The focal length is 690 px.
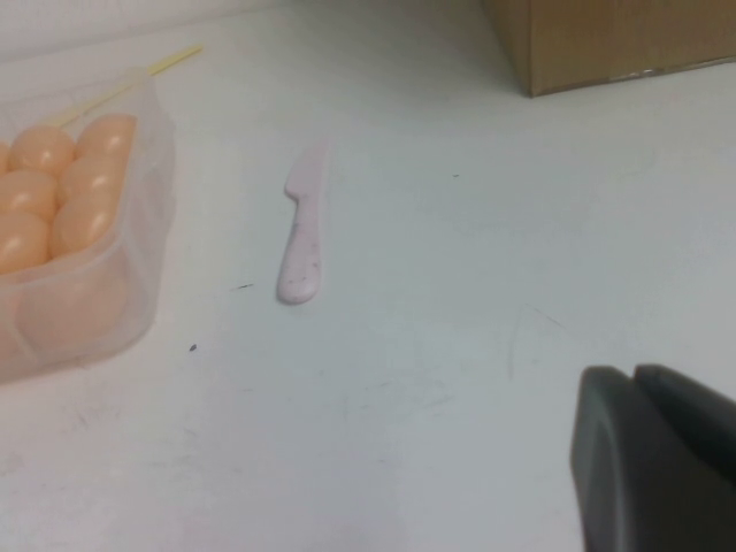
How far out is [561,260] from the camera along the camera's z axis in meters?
0.33

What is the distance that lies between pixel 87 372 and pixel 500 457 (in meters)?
0.20

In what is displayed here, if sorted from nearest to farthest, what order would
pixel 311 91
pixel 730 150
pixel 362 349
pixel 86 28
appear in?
pixel 362 349, pixel 730 150, pixel 311 91, pixel 86 28

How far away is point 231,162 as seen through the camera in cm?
46.1

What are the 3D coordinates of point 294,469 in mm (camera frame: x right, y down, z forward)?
(-25, 72, 270)

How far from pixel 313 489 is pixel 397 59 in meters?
0.37

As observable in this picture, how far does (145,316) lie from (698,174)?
29.1cm

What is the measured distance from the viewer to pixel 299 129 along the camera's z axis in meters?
0.48

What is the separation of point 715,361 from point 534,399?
0.227 feet

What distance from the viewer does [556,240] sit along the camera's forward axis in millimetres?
342

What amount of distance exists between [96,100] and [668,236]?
36.3 centimetres

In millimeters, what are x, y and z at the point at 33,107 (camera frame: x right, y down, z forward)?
(-217, -118, 468)

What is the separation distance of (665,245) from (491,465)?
14.4 centimetres

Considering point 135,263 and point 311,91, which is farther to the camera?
point 311,91

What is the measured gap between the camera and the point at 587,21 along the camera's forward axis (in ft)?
1.37

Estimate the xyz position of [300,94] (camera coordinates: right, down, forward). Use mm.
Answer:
(-43, -140, 516)

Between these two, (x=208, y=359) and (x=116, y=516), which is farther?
(x=208, y=359)

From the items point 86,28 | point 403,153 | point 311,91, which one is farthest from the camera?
point 86,28

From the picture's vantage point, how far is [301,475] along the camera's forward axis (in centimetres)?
26.8

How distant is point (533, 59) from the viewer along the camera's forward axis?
0.43 m

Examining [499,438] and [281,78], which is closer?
[499,438]

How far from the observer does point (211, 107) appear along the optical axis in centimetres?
52.7

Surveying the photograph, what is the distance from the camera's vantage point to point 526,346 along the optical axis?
0.29 metres
